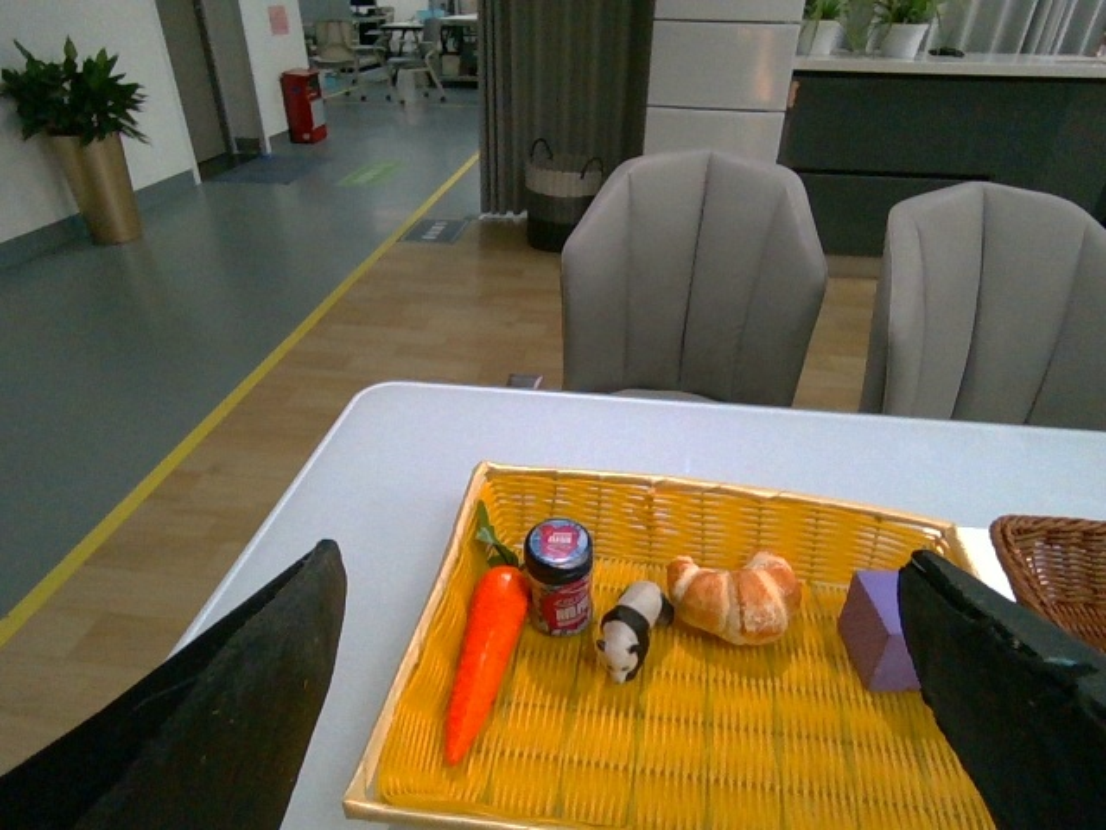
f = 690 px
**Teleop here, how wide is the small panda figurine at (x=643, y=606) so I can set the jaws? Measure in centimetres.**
3.3 cm

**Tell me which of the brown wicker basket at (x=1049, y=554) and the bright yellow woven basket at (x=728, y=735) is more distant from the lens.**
the brown wicker basket

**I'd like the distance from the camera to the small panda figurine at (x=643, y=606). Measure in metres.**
0.467 m

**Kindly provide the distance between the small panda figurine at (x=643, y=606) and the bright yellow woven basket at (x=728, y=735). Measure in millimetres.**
94 mm

